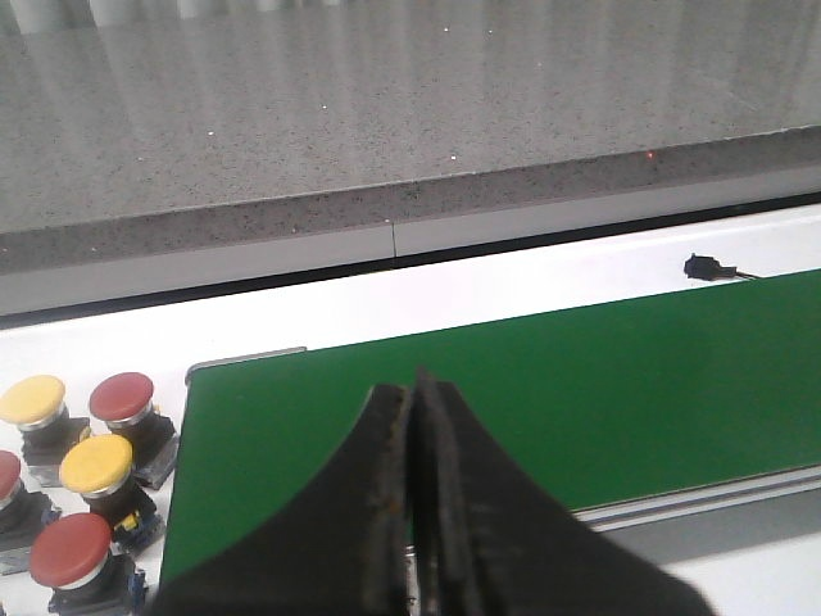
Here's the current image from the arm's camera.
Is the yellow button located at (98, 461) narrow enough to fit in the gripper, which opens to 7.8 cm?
Yes.
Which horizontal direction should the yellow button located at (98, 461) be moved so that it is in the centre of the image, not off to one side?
Right.
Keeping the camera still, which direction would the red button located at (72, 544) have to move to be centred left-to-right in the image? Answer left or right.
Right.
